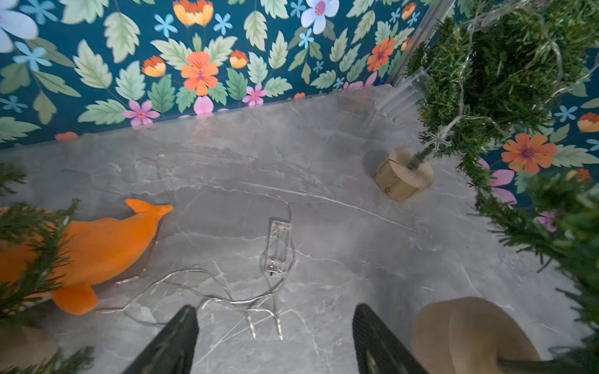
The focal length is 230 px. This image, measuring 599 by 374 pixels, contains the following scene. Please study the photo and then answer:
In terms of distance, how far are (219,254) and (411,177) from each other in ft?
1.224

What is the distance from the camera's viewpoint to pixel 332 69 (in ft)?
2.028

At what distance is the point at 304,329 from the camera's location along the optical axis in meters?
0.326

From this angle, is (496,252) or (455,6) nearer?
(496,252)

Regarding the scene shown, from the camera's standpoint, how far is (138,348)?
26.4 centimetres

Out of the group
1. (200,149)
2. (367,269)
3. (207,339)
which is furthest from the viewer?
(200,149)

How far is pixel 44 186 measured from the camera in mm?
329

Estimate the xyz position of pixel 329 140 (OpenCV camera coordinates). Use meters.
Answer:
(0.065, -0.102, 0.550)

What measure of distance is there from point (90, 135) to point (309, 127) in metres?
0.437

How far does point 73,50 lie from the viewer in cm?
32.4

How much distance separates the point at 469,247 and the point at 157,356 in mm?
562

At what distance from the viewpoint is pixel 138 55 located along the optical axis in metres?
0.370

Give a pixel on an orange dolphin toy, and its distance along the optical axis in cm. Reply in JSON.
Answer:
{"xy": [101, 248], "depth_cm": 26.2}

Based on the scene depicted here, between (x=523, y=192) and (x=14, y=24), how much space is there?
0.998 meters

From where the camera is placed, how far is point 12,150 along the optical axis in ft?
1.136

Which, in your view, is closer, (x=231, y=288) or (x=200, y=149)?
(x=231, y=288)

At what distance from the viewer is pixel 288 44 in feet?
1.634

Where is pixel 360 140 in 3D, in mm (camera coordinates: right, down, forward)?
(144, -105, 576)
